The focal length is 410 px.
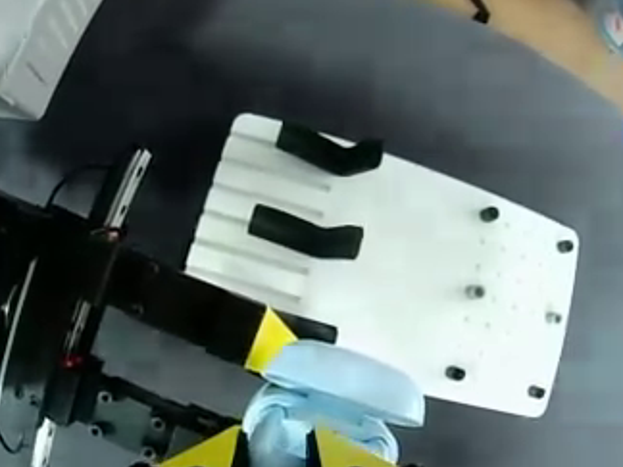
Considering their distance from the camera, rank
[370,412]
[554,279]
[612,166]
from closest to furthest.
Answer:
[370,412] < [554,279] < [612,166]

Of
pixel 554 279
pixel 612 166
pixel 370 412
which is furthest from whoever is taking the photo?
pixel 612 166

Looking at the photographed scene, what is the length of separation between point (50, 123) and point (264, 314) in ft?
0.918

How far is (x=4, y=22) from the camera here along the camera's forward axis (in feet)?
0.943

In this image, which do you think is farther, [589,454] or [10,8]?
[10,8]

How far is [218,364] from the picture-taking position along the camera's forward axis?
0.844 feet

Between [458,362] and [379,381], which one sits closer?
[379,381]

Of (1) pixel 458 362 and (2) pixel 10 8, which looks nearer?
(1) pixel 458 362

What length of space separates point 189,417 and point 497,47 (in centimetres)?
39.5

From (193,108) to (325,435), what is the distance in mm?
262

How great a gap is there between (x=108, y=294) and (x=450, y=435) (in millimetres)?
258

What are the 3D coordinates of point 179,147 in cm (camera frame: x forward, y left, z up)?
(28.4, 9.5, 6.5)

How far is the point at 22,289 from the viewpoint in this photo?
106 millimetres

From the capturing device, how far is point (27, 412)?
10.1 cm

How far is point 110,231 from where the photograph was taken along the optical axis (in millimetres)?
123

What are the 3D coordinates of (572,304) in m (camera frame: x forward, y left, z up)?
(0.295, -0.225, -0.053)

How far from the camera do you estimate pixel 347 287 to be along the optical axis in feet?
0.886

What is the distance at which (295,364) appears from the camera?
0.106m

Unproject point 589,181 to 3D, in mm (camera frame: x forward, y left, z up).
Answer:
(321, -263, 58)

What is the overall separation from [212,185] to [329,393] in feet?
0.673

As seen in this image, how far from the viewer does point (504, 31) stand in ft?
4.189

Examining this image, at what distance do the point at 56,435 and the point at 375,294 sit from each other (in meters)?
0.259

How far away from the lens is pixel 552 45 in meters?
1.304
